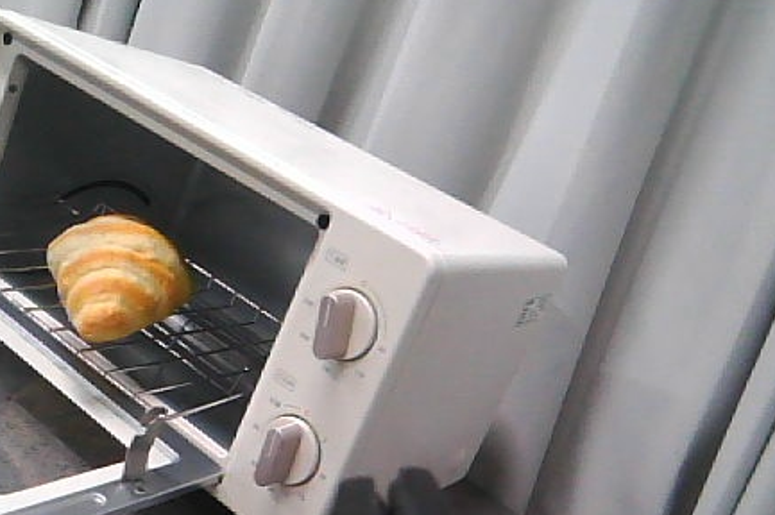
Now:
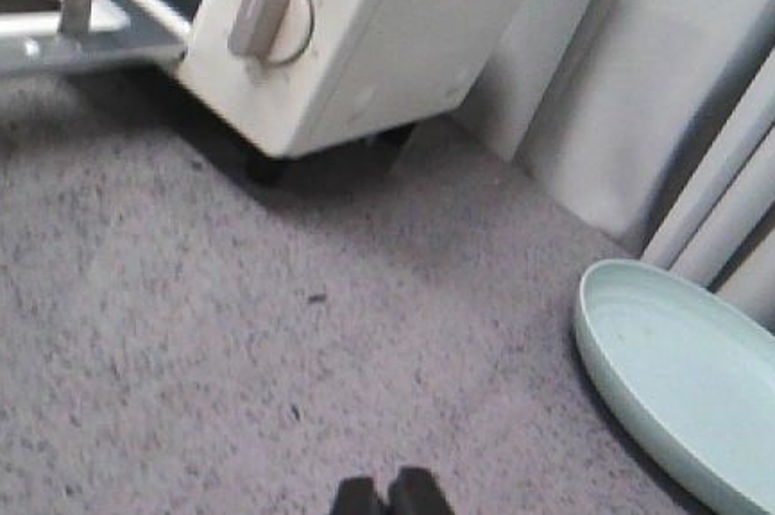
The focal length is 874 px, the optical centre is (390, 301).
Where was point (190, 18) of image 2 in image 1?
[227, 447]
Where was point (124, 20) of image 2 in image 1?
[175, 456]
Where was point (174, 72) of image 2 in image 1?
[214, 492]
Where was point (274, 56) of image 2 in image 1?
[291, 480]
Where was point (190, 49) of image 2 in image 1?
[226, 474]
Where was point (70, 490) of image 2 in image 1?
out of view
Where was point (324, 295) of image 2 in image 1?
out of view
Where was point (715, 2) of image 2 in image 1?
[678, 369]
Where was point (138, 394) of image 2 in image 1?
out of view
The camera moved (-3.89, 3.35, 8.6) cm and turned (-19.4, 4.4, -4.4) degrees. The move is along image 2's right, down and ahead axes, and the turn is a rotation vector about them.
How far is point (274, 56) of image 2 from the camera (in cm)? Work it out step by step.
Match in image 1: (291, 480)
Lens distortion: small
Without the rotation = (291, 480) rotated by (19.4, -4.4, 4.4) degrees = (221, 171)
Disparity in y = 171 - 56 = 115 px
Pixels from centre = 171 - 301 = -130 px
Depth = (focal length × move down - pixels from centre × move ahead) / disparity = (874 × 3.35 - (-130) × 8.6) / 115 = (2927.9 - (-1118)) / 115 = 4045.9 / 115 = 35.2 cm
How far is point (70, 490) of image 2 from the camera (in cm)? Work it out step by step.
Match in image 1: out of view, so can't triangulate
Estimated depth ≈ 23.7 cm
